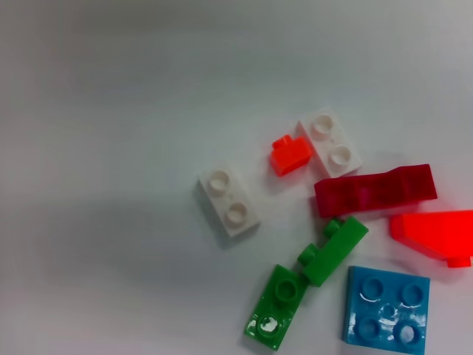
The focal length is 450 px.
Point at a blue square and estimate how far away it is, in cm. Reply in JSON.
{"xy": [386, 310], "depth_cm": 18.1}
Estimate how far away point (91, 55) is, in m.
0.216
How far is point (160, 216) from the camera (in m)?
0.200
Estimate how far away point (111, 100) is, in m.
0.211
